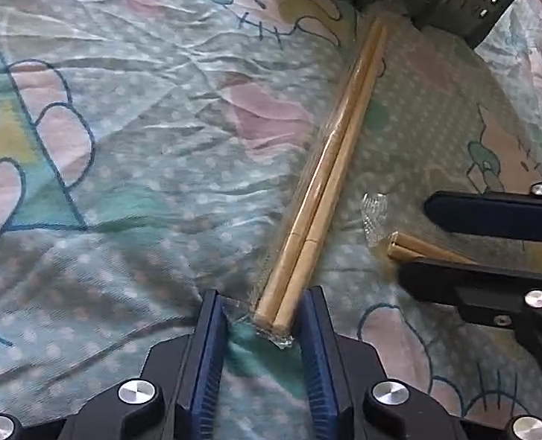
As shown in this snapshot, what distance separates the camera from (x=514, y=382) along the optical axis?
0.15 m

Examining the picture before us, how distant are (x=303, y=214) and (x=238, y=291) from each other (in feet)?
0.12

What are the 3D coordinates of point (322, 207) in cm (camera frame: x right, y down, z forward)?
(1.7, -0.4, 14.9)

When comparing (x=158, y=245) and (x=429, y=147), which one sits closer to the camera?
(x=158, y=245)

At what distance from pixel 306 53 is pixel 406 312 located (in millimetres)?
117

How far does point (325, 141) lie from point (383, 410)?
0.369 feet

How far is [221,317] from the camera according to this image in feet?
0.36

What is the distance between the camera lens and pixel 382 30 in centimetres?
23.1

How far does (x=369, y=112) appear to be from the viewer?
0.19 meters

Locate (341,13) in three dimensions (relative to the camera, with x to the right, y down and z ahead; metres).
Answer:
(0.038, -0.110, 0.226)

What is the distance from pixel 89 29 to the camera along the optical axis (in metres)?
0.15

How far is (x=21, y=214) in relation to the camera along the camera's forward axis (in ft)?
0.35

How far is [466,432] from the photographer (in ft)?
0.24

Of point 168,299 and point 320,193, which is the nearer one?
point 168,299

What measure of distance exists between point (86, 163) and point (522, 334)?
13.9 centimetres

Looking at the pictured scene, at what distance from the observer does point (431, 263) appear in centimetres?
14.5

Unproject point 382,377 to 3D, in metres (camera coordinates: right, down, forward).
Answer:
(0.023, 0.033, 0.090)

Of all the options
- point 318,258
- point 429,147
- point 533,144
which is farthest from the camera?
point 533,144

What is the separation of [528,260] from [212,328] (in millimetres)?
160

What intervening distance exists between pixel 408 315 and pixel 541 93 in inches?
10.79

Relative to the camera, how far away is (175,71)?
0.510ft

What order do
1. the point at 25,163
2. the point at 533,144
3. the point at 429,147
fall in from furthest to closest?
the point at 533,144 > the point at 429,147 > the point at 25,163
